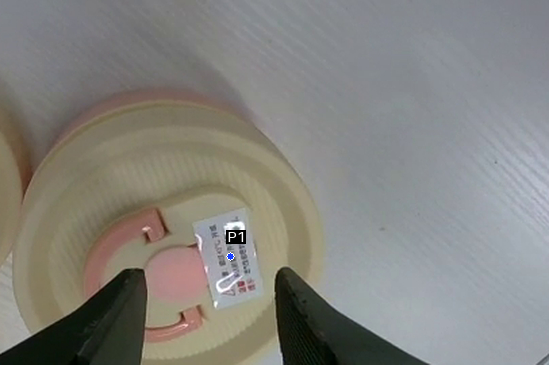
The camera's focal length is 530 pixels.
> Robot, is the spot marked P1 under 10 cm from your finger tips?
yes
